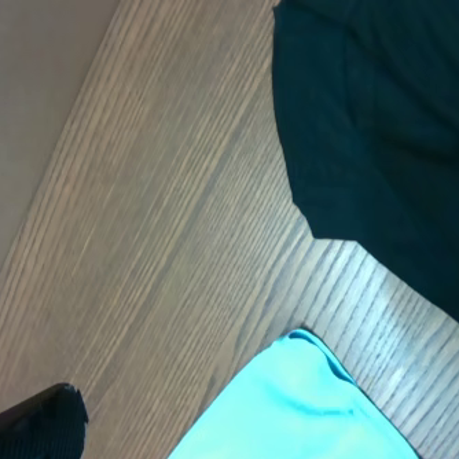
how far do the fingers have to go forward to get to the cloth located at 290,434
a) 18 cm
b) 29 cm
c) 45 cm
a
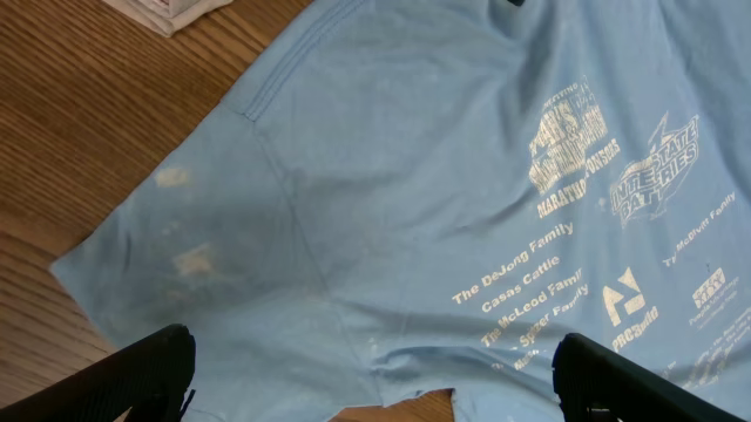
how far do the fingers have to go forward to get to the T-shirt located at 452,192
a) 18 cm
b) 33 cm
a
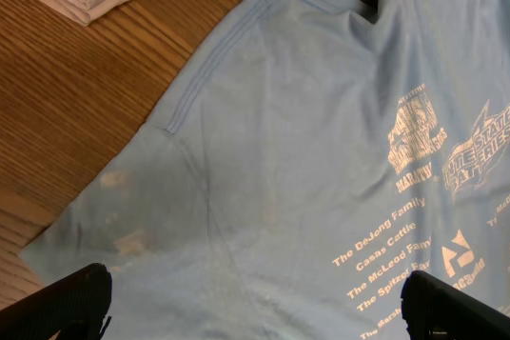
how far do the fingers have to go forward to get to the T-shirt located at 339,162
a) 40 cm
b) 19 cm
b
